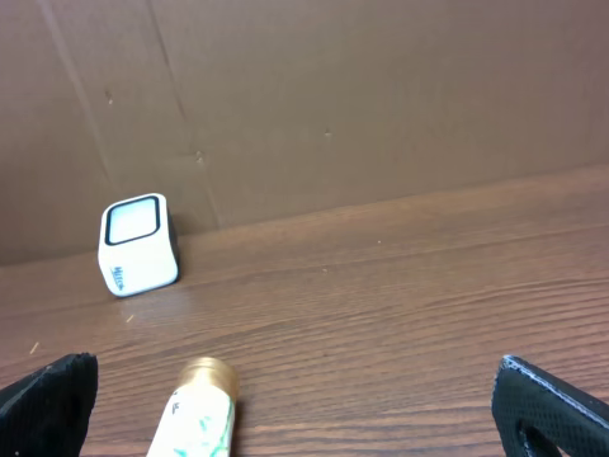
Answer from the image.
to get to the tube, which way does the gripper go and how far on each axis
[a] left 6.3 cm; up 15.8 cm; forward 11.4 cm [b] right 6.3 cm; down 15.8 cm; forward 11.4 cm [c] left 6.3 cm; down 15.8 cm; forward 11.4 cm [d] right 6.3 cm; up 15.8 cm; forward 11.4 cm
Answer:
[c] left 6.3 cm; down 15.8 cm; forward 11.4 cm
